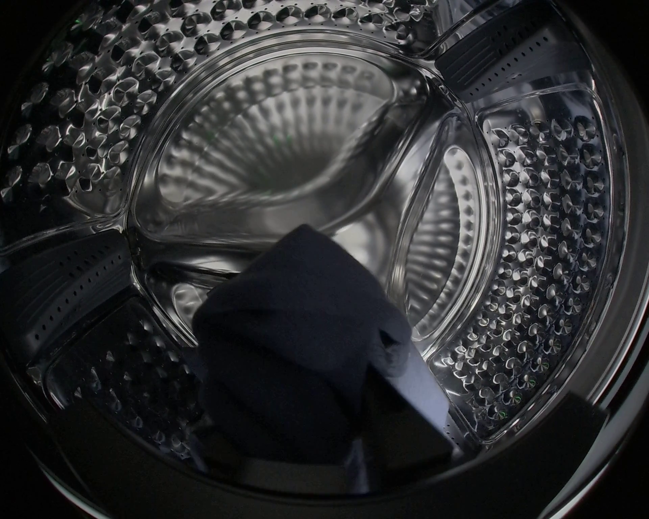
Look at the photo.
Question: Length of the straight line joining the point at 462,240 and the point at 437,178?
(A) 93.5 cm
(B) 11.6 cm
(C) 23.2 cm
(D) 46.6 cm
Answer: B

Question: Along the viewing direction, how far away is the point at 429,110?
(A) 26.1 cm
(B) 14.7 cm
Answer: B

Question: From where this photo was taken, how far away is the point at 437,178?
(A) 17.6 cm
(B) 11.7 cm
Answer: A

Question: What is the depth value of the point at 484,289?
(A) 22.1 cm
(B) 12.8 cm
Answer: A

